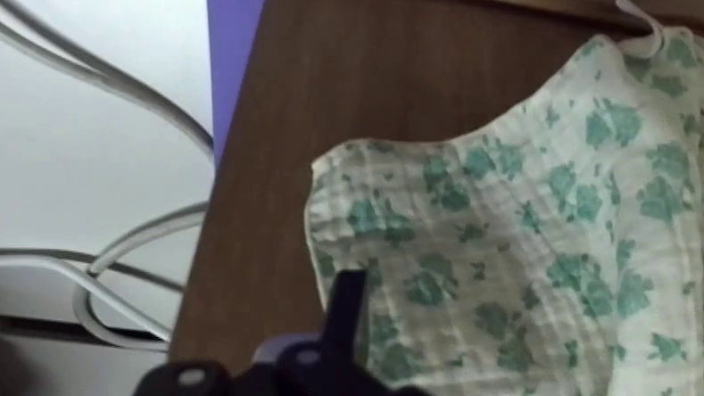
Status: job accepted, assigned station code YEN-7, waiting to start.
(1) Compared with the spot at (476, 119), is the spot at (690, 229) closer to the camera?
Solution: Yes
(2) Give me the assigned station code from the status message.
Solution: YEN-7
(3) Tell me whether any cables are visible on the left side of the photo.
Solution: Yes, there are.
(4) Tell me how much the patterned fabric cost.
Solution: I can't tell its price from a photo.
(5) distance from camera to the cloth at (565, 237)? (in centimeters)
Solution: Somewhere near 24.5cm.
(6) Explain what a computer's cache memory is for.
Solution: It keeps frequently used data close to the processor so it can be reached faster.
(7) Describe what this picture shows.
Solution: A white cloth with a green floral-looking pattern lies on a brown wooden surface, with pale cables to the left and a dark gripper at the bottom.
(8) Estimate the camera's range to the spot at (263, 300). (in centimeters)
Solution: Its depth is about 22.1cm.
